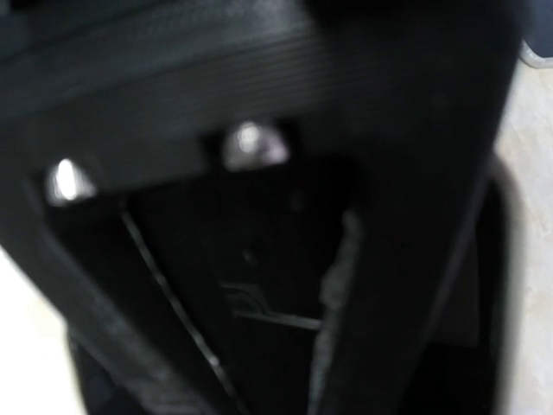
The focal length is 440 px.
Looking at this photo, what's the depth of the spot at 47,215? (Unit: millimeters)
It's 43 mm away.

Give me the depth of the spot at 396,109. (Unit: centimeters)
The depth is 3.2 cm.

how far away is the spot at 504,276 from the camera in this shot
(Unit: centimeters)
22.9 cm or so.

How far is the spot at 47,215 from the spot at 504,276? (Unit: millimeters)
244 mm

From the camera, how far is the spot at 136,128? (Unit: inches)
Maybe 1.4 in.

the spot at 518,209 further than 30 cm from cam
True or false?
False

